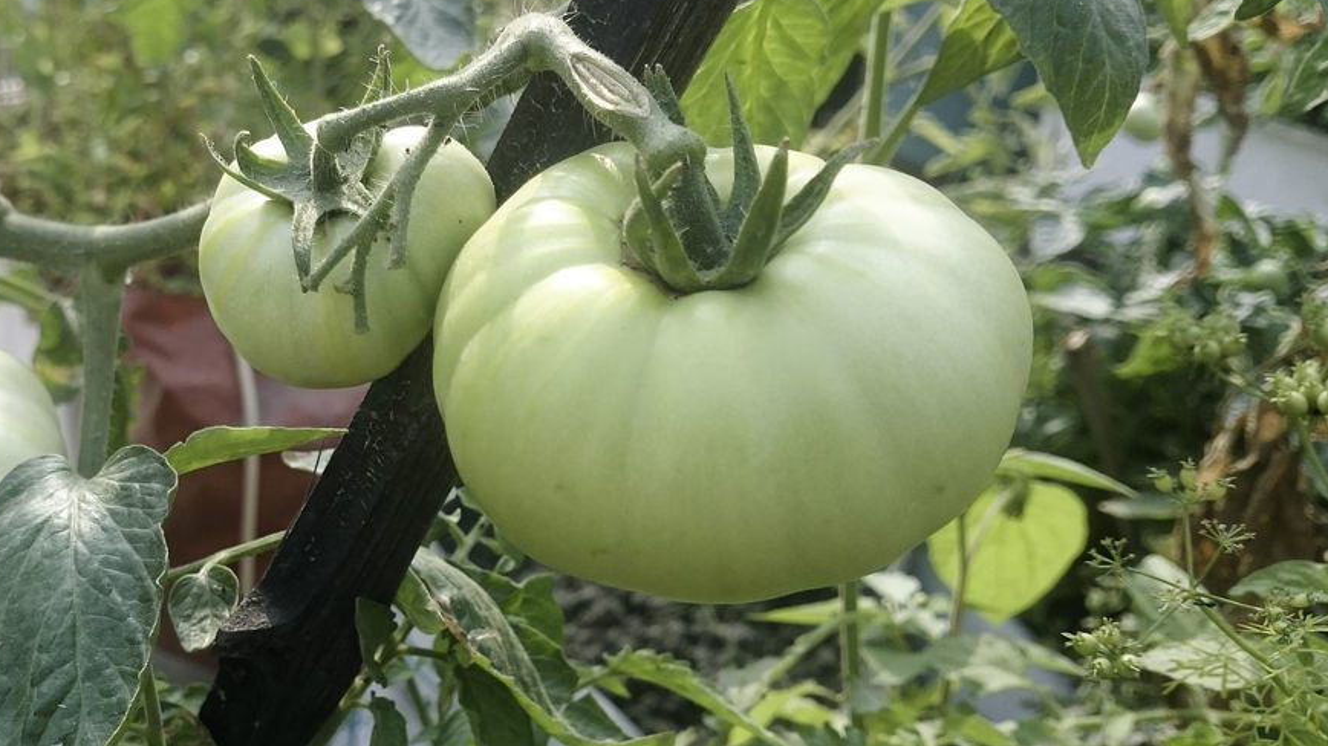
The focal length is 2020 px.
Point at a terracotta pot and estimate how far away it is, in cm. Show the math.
Location: (210, 401)
Endpoints: (155, 288), (259, 567)
Size in pixels = sqrt((259 - 155)^2 + (567 - 288)^2) = 298 px
Real size ≈ 10.7 cm
Distance = focal length * real size / size in pixels = 2020 * 10.7 / 298 = 72.5 cm
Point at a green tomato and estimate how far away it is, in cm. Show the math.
Location: (727, 385)
Endpoints: (439, 398), (1027, 369)
Size in pixels = sqrt((1027 - 439)^2 + (398 - 369)^2) = 589 px
Real size ≈ 8.5 cm
Distance = focal length * real size / size in pixels = 2020 * 8.5 / 589 = 29.2 cm
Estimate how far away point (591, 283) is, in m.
0.295
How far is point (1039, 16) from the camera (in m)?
0.321
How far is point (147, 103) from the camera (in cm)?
87.9
